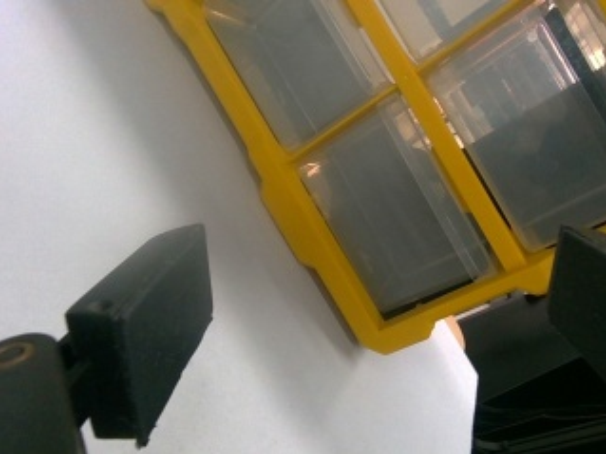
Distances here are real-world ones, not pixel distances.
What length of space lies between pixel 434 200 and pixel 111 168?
0.537ft

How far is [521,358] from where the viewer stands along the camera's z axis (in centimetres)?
159.6

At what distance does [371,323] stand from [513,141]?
5.28 inches

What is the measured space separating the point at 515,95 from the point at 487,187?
0.049 meters

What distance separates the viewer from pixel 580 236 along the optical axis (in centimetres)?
8.1

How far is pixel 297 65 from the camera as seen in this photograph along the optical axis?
0.251m

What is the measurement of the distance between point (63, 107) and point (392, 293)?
198mm

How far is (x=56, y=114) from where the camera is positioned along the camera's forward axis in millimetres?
182

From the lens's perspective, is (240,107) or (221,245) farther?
(240,107)

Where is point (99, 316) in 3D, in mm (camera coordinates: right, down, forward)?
(-31, 14, 66)

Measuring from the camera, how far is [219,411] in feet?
0.571

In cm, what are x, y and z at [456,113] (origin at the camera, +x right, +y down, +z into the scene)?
(8.4, -6.2, 21.8)

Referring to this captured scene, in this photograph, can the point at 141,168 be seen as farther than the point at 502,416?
No

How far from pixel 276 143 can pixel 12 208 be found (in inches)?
5.87

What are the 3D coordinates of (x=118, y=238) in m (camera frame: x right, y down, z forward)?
(-0.075, 0.005, 0.177)

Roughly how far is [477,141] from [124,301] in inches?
7.90

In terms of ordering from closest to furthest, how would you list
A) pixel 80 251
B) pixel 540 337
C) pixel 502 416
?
pixel 80 251 < pixel 502 416 < pixel 540 337

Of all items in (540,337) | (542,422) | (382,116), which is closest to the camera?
(382,116)

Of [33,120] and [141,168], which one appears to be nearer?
[33,120]

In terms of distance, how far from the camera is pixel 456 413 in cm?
34.2

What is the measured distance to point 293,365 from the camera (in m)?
0.220

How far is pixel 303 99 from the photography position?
10.02 inches

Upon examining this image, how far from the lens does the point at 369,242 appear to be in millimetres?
256
